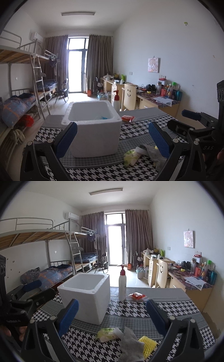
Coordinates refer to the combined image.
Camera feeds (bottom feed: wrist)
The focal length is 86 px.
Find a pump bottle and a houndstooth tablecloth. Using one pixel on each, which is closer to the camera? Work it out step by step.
Pump bottle: at (122, 284), depth ≈ 42.2 cm
Houndstooth tablecloth: at (130, 310), depth ≈ 37.9 cm
Comparison: 37.9 < 42.2
Closer to the camera: houndstooth tablecloth
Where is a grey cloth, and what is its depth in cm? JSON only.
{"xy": [130, 343], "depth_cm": 18.8}
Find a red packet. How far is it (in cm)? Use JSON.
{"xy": [138, 296], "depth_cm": 45.1}
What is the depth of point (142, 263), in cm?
301.7
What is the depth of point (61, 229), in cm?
238.3
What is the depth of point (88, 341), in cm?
22.9
